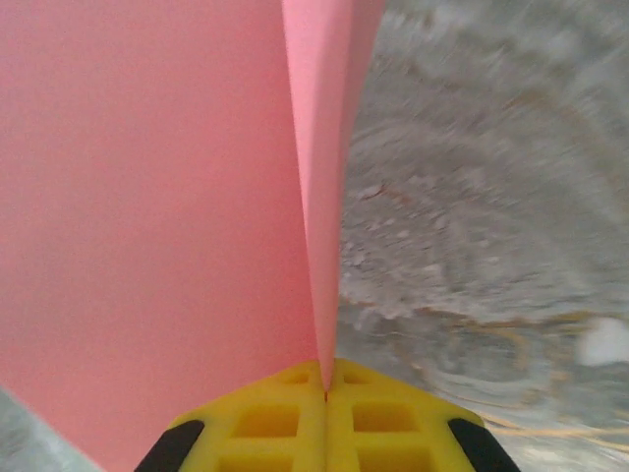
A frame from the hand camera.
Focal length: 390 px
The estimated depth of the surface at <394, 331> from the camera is 16.6 centimeters.
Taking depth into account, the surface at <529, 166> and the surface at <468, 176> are 2.1 centimeters apart.
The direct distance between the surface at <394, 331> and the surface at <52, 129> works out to 18.2 centimeters.
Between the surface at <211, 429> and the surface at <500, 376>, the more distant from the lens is the surface at <500, 376>.
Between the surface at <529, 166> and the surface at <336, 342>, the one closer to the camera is the surface at <529, 166>.
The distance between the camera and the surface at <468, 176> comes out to 14.9 centimeters.
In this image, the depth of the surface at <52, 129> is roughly 17.8 centimeters.
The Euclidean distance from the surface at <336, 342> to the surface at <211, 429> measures 12.2 centimeters.
